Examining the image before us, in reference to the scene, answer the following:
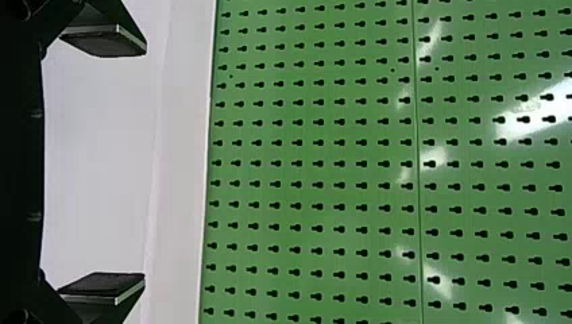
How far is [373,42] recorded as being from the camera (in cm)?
62.5

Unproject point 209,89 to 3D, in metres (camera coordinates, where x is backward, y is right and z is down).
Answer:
(-0.657, -0.175, -0.169)

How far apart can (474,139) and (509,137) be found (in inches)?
2.52

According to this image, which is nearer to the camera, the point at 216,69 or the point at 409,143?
the point at 409,143

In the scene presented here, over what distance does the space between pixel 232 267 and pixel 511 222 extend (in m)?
0.551

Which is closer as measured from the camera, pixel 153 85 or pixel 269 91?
pixel 153 85

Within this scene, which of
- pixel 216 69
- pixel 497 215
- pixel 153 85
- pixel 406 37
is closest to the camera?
pixel 153 85

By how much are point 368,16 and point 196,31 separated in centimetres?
37.2

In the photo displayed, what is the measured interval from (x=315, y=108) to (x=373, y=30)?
21.4 centimetres

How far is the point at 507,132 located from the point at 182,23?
66.1 centimetres

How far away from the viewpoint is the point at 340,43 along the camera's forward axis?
64.0cm

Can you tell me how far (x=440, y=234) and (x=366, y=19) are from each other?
0.474 m

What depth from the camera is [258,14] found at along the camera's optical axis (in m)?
0.675

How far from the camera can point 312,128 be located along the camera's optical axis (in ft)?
2.035

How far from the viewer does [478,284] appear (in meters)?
0.534

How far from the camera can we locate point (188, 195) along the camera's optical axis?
1.837 ft

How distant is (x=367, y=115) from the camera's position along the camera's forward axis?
607 mm

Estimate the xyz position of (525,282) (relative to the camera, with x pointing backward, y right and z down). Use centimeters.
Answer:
(-52.1, 43.0, 21.4)

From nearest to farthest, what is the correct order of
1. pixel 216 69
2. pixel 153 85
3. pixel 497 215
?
pixel 153 85 → pixel 497 215 → pixel 216 69

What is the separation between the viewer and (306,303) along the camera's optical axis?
0.574 meters

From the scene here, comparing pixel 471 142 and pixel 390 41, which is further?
pixel 390 41

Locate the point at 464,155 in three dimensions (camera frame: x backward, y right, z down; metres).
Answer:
(-0.567, 0.348, -0.017)

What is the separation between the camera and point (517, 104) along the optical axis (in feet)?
1.855
